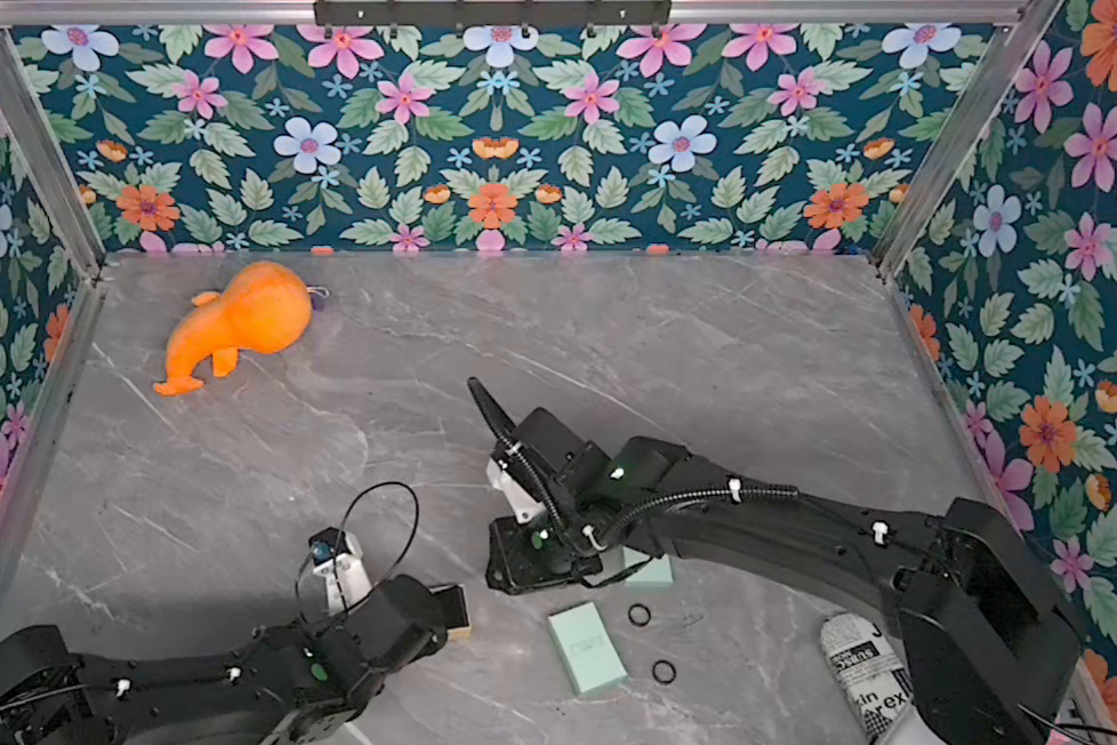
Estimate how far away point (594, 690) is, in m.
0.830
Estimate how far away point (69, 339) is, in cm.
120.0
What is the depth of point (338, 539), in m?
0.796
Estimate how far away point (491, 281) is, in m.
1.207
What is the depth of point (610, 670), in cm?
83.8
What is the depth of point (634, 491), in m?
0.609
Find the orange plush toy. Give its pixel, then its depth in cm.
(266, 307), 108.3 cm
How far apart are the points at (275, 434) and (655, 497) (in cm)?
57.7
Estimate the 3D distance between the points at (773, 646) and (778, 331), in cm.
44.2
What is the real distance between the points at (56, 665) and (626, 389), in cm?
76.9
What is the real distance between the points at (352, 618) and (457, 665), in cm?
22.9
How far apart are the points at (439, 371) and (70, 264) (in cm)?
58.4
